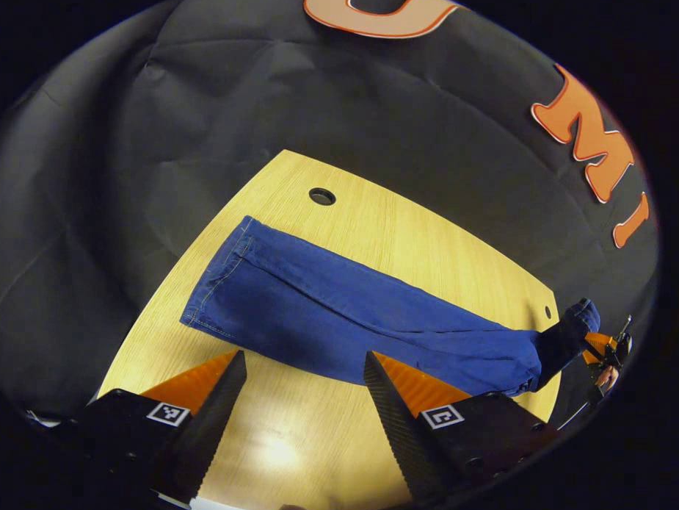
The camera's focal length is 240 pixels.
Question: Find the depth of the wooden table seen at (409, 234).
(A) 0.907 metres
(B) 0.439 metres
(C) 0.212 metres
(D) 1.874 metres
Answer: B

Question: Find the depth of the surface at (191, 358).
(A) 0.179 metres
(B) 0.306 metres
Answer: A

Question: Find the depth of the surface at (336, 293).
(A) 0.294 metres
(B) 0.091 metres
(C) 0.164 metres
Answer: A

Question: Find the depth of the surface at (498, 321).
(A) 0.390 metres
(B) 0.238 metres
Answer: A

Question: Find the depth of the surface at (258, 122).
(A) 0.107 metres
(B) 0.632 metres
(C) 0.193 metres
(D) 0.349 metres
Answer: D

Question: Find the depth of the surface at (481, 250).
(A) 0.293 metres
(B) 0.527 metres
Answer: B

